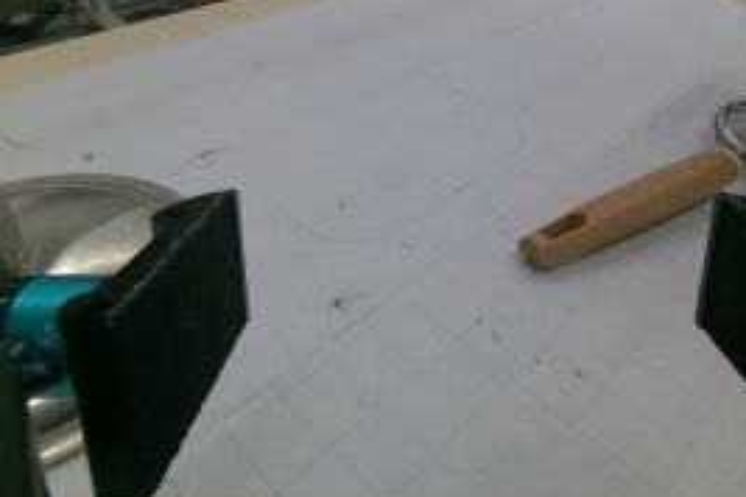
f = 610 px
> 30 mm of clearance, enough for the handle @ (674, 188)?
Yes
